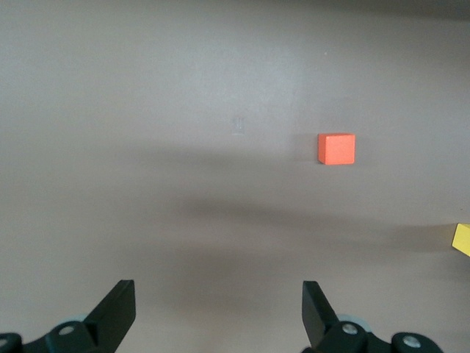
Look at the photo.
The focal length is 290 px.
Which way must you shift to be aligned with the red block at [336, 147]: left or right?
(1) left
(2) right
2
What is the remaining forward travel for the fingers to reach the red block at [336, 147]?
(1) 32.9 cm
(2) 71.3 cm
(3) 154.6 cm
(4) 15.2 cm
1
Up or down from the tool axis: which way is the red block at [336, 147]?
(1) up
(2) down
1
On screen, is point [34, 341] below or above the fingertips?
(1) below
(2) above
1
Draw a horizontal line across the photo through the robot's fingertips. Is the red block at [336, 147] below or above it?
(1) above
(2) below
1
